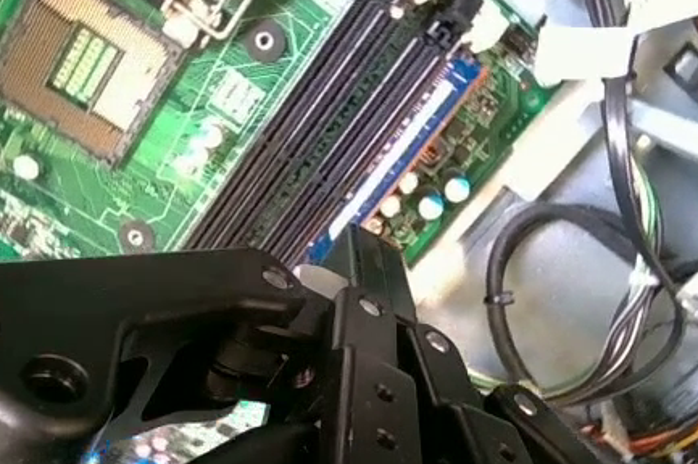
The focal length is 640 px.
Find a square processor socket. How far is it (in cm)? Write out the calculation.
Pixel: (83, 66)
Edge pixels: (45, 123), (120, 6)
Size in pixels = √((120 - 45)² + (123 - 6)²) = 139 px
True size ≈ 4.1 cm
Distance = focal length · true size / size in pixels = 640 · 4.1 / 139 = 18.9 cm
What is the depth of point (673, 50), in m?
0.197
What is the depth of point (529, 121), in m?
0.200
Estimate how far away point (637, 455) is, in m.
0.214
